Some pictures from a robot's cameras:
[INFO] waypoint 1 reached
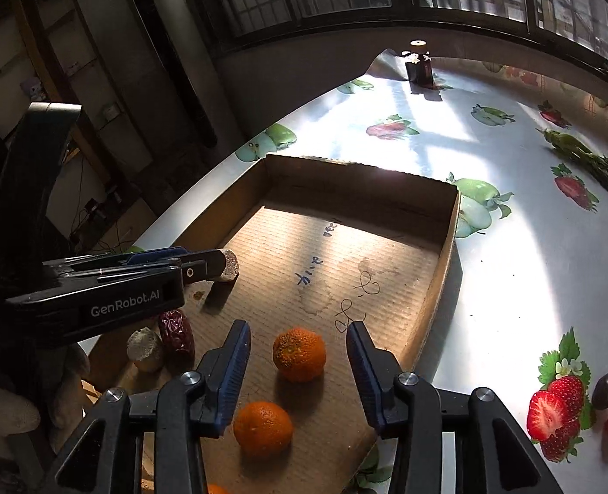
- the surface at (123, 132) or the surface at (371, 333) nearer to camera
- The surface at (371, 333).
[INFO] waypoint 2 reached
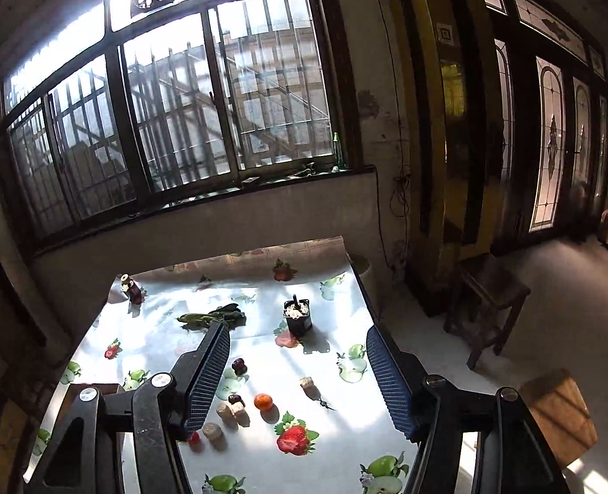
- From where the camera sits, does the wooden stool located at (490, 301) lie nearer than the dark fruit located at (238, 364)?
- No.
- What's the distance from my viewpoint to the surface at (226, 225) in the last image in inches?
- 57.4 inches.
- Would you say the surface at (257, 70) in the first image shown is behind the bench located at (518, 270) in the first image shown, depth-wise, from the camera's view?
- Yes.
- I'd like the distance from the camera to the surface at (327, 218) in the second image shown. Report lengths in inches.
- 59.8 inches.
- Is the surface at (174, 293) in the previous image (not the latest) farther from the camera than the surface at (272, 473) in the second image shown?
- No.
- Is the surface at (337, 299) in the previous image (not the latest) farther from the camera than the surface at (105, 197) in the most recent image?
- No.
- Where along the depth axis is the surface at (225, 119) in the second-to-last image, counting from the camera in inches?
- 67.2 inches.
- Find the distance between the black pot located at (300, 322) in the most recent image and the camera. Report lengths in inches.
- 22.9 inches.
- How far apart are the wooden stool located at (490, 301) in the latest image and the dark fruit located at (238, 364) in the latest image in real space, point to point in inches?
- 40.6 inches.
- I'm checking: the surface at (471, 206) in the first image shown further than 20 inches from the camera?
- No.
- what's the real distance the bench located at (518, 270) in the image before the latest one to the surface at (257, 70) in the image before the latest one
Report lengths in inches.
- 70.9 inches.
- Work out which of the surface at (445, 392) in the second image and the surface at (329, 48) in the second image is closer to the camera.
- The surface at (445, 392) in the second image.
